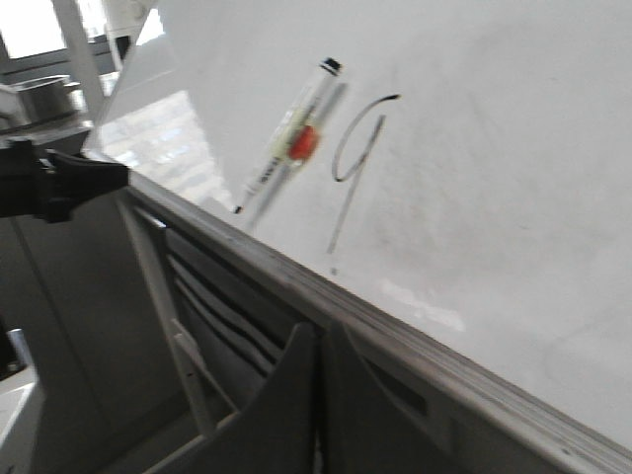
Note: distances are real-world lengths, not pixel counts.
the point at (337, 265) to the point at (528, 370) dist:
0.14 meters
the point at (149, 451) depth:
1.29 meters
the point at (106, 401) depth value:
1.23 meters
